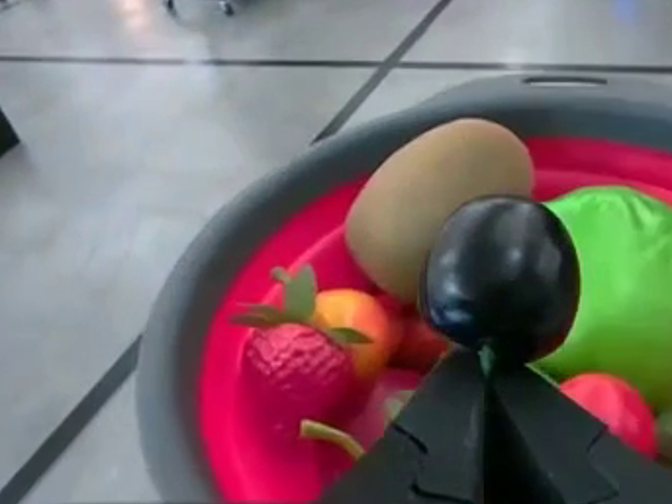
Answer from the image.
Question: How much distance separates the camera from the green fruit at pixel (645,299)?
Answer: about 156 millimeters

Question: Which sits closer to the camera, the small dark round fruit at pixel (504,277) or the brown kiwi at pixel (435,189), in this frame?
Answer: the small dark round fruit

Question: For the spot at pixel (255,161) and the spot at pixel (606,93), which is farther from the camera?
Answer: the spot at pixel (255,161)

Question: How far into the scene is the spot at pixel (110,108), counting from the camera?
Answer: about 2965 millimeters

